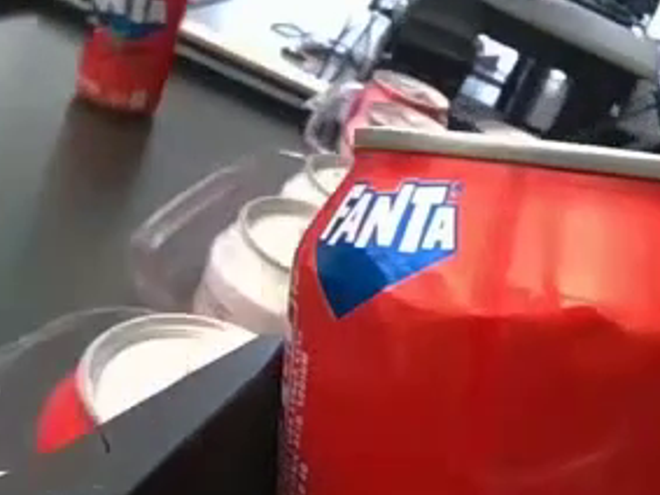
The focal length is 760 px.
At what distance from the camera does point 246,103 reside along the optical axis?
0.817m

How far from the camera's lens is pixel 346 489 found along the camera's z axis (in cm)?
8.2

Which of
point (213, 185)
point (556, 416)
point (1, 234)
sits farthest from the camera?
point (213, 185)

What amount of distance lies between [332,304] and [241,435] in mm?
20

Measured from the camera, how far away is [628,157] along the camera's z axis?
7.8 centimetres

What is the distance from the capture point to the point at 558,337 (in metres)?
0.071

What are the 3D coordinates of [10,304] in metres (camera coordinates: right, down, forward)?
(-0.161, 0.029, 0.419)

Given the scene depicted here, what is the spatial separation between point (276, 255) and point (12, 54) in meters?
0.517

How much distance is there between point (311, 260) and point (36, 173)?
498 mm

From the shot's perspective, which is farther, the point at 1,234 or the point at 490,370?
the point at 1,234

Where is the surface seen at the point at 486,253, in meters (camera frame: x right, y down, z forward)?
(0.016, 0.001, 0.076)

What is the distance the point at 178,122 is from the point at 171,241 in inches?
8.34

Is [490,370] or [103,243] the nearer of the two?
[490,370]

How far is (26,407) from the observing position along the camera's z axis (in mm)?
362

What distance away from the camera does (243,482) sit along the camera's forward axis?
95 mm

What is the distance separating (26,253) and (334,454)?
1.365 feet

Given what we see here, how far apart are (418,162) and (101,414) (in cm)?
13.3

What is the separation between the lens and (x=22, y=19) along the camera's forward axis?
0.784 meters

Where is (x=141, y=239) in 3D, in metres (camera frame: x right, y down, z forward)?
(-0.120, -0.005, 0.518)

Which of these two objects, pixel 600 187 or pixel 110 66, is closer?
pixel 600 187

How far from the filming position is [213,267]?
0.269 meters

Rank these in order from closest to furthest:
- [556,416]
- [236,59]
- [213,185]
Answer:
1. [556,416]
2. [213,185]
3. [236,59]

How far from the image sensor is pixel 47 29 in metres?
0.793
